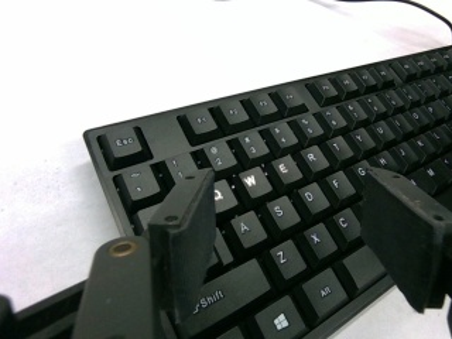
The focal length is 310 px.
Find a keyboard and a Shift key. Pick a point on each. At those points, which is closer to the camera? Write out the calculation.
Keyboard: at (288, 139), depth ≈ 16.5 cm
Shift key: at (239, 287), depth ≈ 12.2 cm
Comparison: 12.2 < 16.5
Closer to the camera: Shift key
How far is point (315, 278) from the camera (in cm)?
13.3
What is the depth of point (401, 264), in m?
0.084
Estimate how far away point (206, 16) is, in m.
0.235
